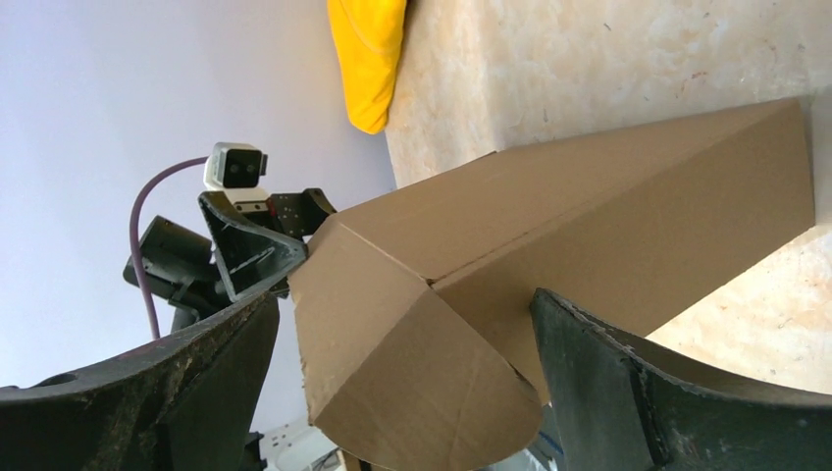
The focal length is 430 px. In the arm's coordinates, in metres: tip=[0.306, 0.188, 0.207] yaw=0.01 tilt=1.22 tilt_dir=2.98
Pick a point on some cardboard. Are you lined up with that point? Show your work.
Cardboard: at (625, 216)
Spot straight below the gripper: (405, 296)
Offset right in the picture: about 0.008 m
Offset up in the picture: about 0.019 m
Picture right, in the arm's axes = (cos(yaw), sin(yaw)) = (cos(0.01), sin(0.01)) = (1.000, 0.010)
Picture up, in the arm's axes = (-sin(yaw), cos(yaw)) = (-0.010, 1.000)
Move = offset right * picture right + offset up * picture up = 0.008 * (1.000, 0.010) + 0.019 * (-0.010, 1.000) = (0.008, 0.019) m
Goal = tip + move = (0.306, 0.188) + (0.008, 0.019) = (0.314, 0.207) m
Length of the move = sqrt(0.008^2 + 0.019^2) = 0.021 m
Lined up (within 0.02 m)? 0.021 >= 0.02, so no
